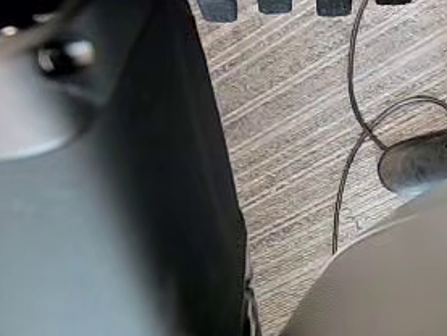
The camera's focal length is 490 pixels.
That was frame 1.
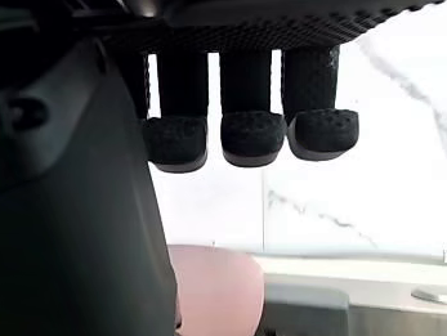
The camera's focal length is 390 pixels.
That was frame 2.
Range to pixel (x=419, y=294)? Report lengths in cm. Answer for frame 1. Roughly 6.9 centimeters.
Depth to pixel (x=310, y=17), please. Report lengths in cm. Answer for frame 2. Depth: 7.1 centimeters.
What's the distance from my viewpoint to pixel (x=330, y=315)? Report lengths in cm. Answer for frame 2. Maybe 19.0 centimeters.
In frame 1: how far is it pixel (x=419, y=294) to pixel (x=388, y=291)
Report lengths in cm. I get 0.5 centimeters.
